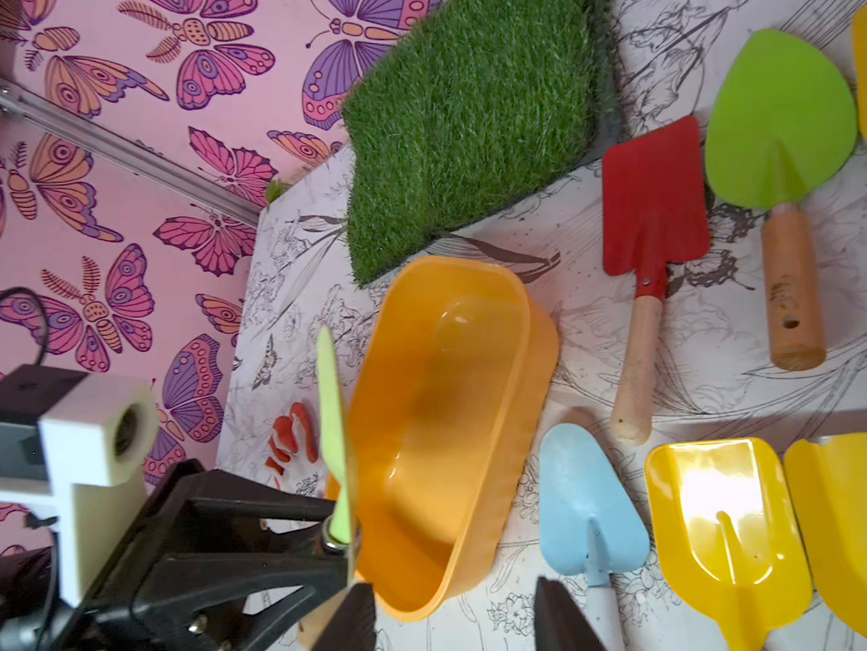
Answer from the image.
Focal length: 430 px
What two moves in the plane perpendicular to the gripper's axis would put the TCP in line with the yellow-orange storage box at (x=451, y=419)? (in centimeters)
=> 0.6 cm to the left; 12.4 cm down.
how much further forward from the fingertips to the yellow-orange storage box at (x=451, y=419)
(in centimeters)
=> 25.7 cm.
